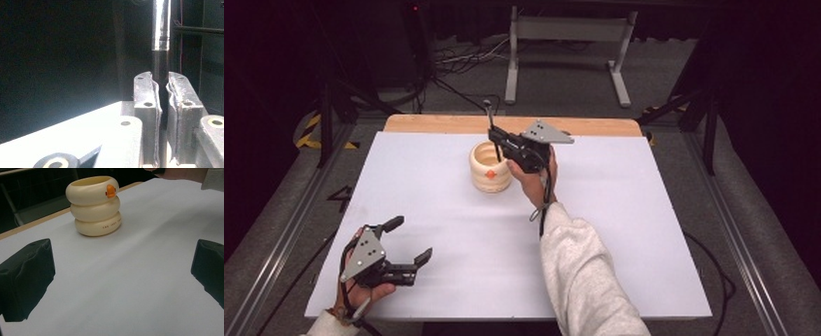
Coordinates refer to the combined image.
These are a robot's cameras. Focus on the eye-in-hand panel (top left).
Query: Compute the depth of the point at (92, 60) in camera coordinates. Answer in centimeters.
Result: 119.4 cm.
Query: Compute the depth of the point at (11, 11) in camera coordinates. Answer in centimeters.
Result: 93.1 cm.
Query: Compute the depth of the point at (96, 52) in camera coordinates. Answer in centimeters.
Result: 119.0 cm.
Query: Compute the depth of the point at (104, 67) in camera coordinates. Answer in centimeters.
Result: 124.3 cm.
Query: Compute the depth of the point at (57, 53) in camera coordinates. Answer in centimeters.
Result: 108.2 cm.
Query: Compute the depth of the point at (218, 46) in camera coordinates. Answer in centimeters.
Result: 135.0 cm.
